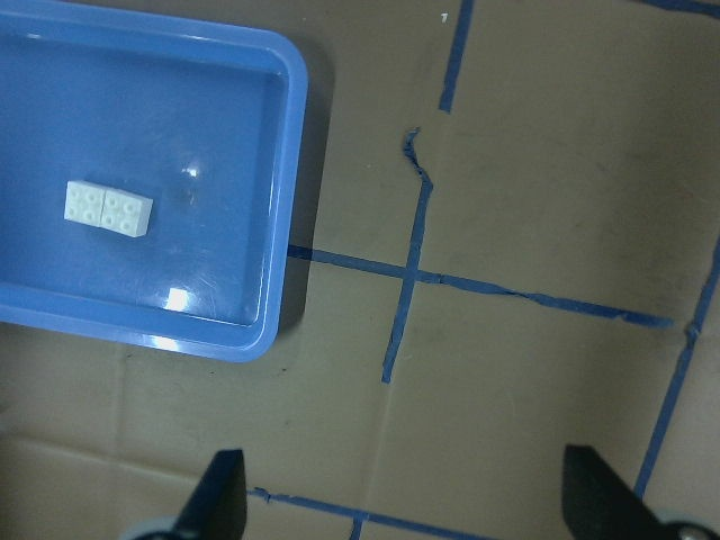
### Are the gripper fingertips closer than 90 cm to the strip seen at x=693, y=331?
yes

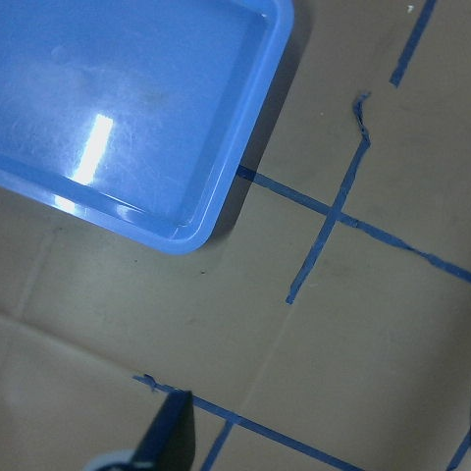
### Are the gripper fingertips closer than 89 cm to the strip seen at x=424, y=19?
yes

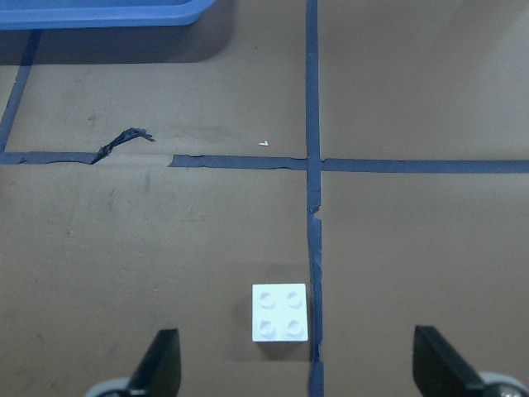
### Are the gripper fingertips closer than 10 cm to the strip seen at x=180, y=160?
no

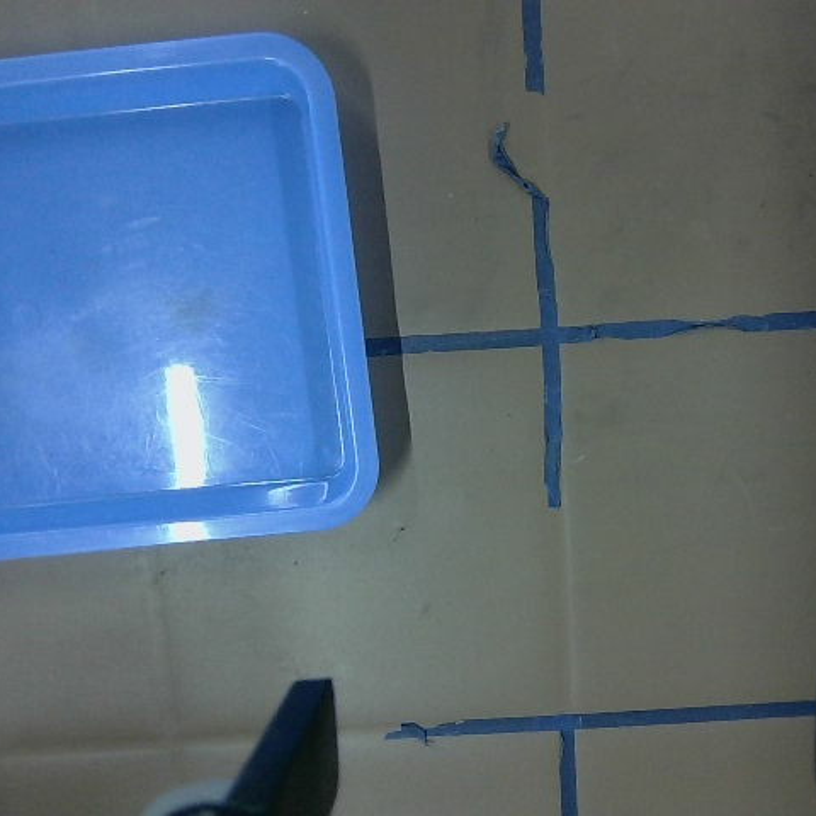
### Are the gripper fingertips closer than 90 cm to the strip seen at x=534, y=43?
yes

